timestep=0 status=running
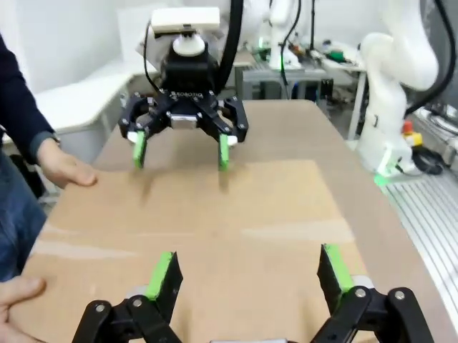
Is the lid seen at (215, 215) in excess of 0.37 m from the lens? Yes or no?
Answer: No
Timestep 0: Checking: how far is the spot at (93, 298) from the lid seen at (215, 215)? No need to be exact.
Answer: 0.14 m
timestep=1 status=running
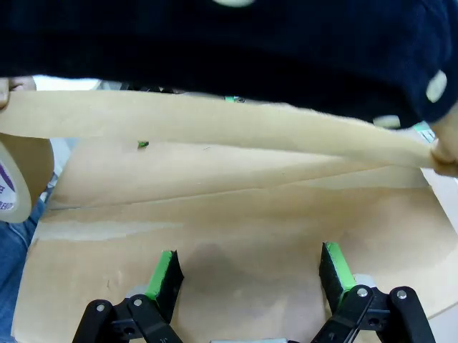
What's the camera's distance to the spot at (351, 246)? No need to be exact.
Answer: 0.14 m
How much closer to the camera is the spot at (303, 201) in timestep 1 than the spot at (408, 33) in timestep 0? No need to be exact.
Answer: 0.23 m
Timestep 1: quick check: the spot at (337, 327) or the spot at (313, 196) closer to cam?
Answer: The spot at (337, 327)
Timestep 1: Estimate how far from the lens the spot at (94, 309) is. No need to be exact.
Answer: 0.08 m
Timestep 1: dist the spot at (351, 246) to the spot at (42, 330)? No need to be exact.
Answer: 0.20 m
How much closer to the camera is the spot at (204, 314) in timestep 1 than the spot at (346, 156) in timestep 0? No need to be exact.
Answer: 0.41 m
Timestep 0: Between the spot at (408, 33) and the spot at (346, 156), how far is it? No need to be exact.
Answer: 0.33 m
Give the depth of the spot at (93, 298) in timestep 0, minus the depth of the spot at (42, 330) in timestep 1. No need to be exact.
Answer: 0.07 m
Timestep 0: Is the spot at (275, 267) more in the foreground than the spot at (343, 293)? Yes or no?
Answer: No
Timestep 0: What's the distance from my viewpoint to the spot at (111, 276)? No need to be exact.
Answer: 0.20 m
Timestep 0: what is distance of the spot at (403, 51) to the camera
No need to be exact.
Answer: 0.44 m
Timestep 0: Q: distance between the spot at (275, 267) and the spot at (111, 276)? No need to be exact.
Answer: 0.14 m
